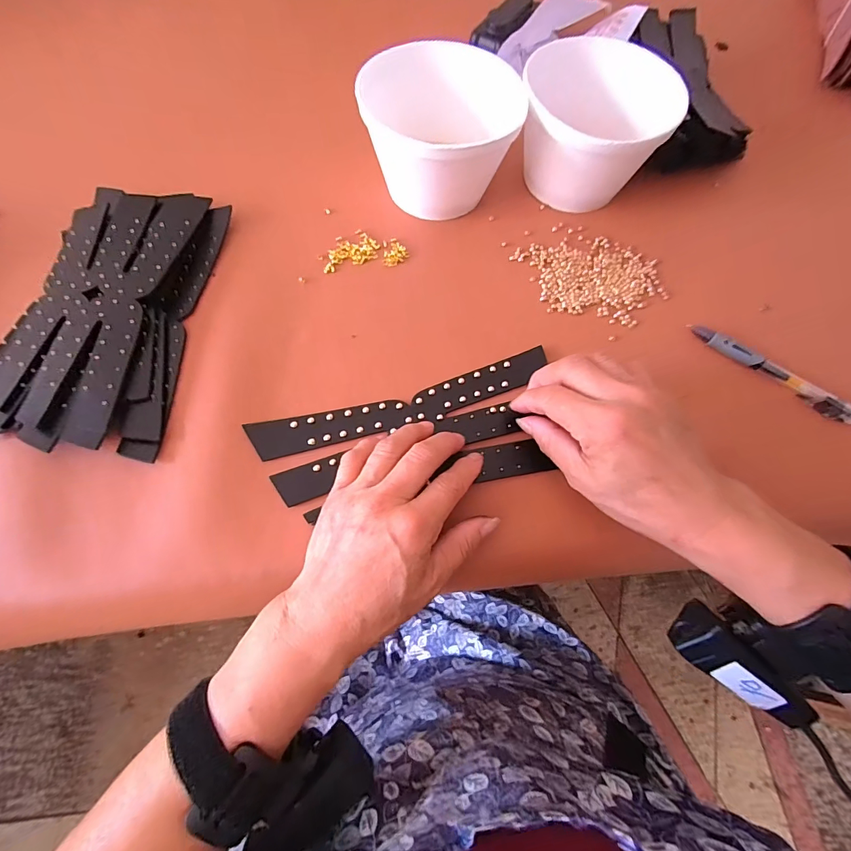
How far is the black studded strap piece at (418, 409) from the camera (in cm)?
29.7
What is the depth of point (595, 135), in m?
0.320
